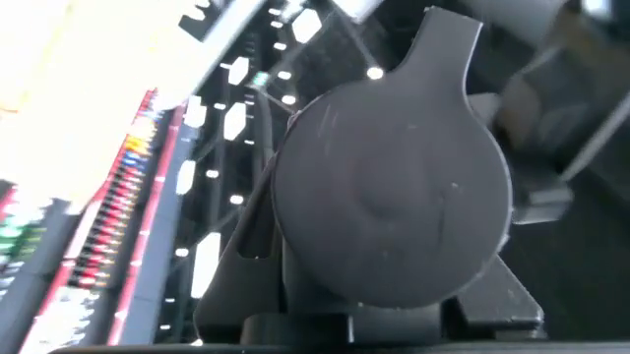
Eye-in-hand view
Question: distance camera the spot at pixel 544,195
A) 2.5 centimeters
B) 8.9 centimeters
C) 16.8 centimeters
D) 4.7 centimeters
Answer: C) 16.8 centimeters

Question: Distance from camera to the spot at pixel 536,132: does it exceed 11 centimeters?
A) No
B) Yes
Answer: B) Yes

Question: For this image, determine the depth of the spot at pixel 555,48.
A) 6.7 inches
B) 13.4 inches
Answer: A) 6.7 inches

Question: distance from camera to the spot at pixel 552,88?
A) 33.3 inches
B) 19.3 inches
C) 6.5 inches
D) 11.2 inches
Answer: C) 6.5 inches

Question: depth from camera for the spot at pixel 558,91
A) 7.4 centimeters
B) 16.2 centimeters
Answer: B) 16.2 centimeters

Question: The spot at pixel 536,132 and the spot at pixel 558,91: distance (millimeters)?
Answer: 22 millimeters

